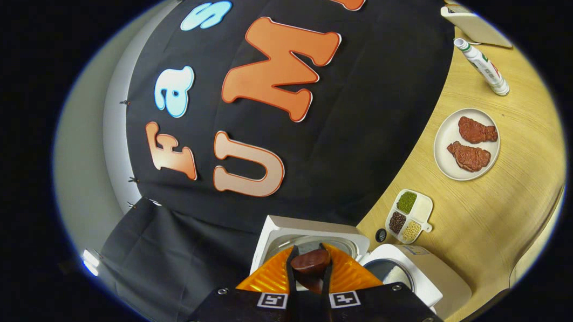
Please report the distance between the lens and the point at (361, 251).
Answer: ~27.1 cm.
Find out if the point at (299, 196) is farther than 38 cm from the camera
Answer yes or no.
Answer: Yes.
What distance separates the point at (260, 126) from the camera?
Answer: ~58.3 cm.
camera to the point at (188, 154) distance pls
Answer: ~67.5 cm.
